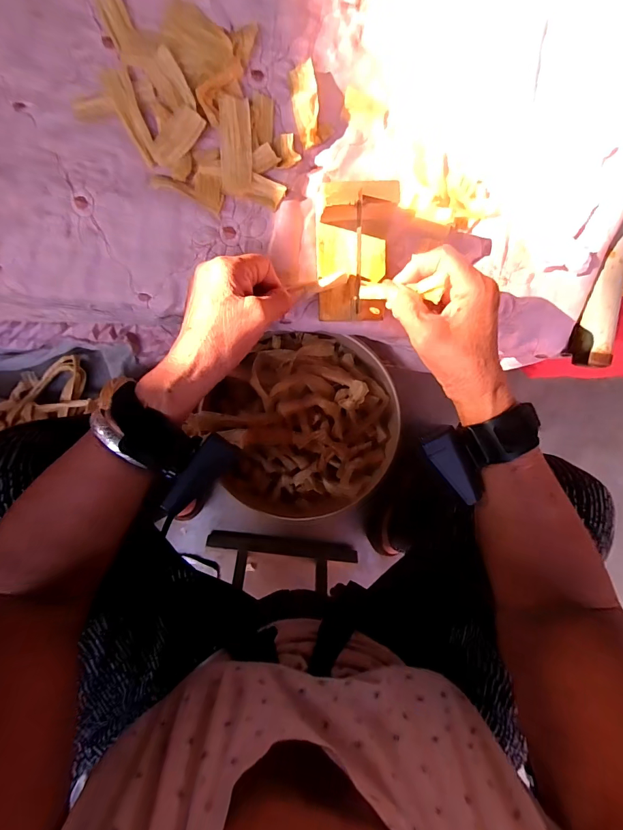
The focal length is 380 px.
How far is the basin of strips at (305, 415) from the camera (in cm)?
51.7
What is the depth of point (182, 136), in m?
0.34
